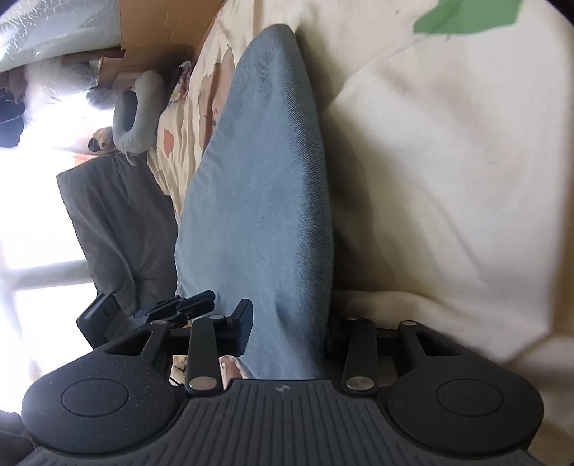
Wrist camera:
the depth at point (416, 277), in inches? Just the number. 4.3
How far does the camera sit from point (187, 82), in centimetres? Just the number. 57.6
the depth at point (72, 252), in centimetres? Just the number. 84.8
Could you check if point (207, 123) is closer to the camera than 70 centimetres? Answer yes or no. yes
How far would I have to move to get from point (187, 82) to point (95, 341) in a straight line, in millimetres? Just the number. 631
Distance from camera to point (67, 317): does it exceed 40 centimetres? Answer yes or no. yes
